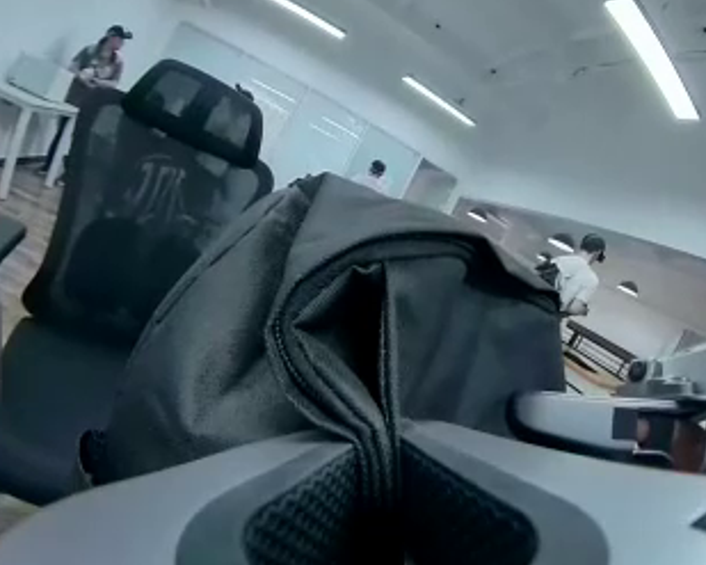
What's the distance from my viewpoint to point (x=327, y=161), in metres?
~5.20 m

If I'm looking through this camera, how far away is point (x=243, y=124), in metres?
~0.82 m

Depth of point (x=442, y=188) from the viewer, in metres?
~5.89 m

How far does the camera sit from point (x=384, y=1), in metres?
~3.74 m

